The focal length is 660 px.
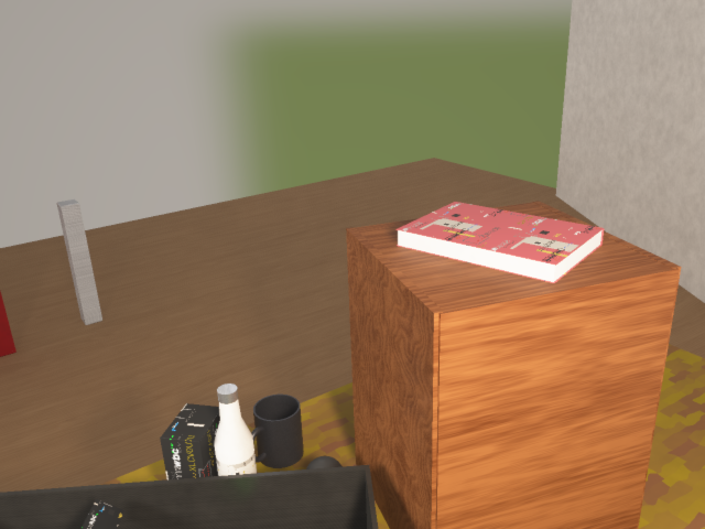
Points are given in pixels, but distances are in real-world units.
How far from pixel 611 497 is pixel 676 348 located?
0.697 m

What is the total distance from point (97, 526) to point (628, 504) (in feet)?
2.449

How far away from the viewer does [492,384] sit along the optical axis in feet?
2.590

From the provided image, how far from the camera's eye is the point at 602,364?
2.744 feet

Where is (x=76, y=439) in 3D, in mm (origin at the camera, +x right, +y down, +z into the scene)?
(-1123, 710, 2683)

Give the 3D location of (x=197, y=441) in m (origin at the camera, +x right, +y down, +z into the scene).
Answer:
(-0.234, 0.268, 0.998)

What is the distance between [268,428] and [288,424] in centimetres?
3.5

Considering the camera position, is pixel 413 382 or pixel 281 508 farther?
pixel 281 508

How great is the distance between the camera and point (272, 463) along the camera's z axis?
117.0 cm

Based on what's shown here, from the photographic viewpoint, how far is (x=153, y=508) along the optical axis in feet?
3.231

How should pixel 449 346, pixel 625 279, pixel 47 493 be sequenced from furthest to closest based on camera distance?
pixel 47 493 > pixel 625 279 > pixel 449 346

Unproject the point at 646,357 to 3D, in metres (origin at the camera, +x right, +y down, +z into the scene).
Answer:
(0.382, 0.121, 0.858)

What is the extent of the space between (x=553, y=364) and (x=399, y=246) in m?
0.263

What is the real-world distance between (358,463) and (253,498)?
229 millimetres

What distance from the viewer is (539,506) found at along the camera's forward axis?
35.14 inches

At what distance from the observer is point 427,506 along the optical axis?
846 millimetres

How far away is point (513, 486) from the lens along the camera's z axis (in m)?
0.863

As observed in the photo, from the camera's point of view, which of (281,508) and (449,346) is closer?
(449,346)

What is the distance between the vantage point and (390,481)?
0.987 m

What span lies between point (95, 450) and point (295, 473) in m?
1.929

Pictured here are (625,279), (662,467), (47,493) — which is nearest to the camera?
(625,279)

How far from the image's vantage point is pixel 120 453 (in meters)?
2.588
